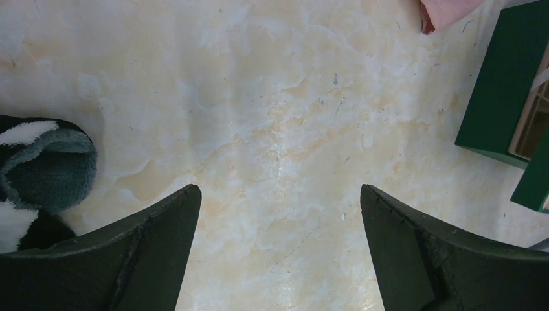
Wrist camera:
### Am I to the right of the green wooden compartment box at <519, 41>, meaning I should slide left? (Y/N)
N

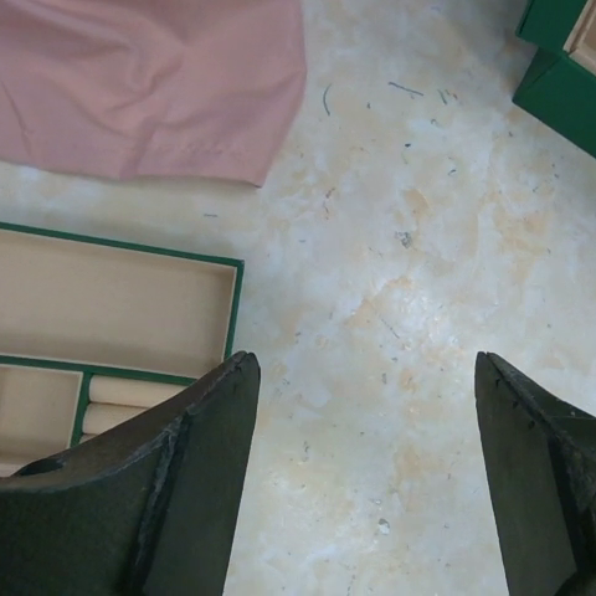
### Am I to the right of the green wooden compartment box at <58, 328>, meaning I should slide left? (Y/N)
Y

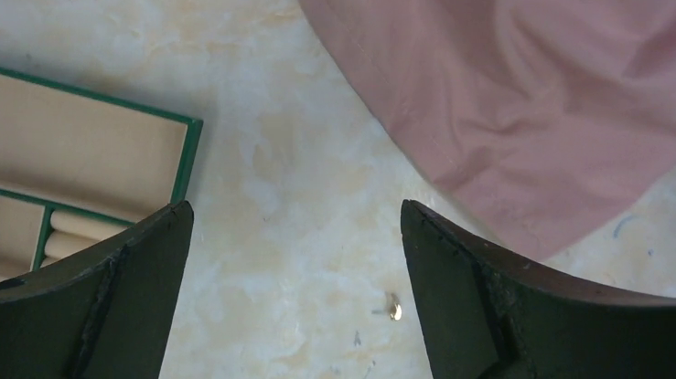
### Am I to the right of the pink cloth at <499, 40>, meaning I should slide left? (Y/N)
N

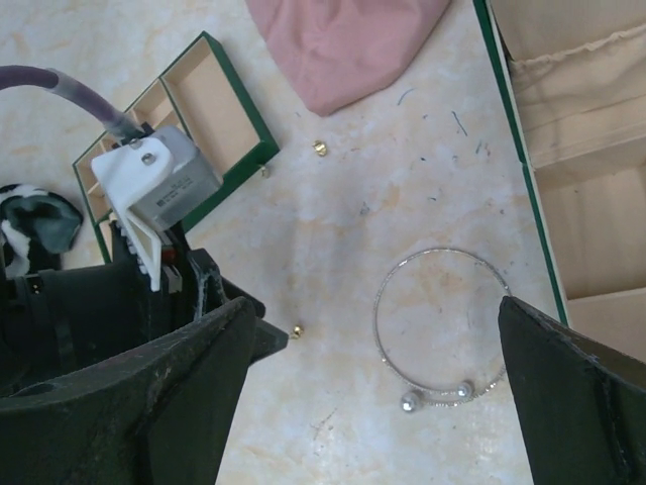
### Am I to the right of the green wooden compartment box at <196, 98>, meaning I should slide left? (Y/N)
Y

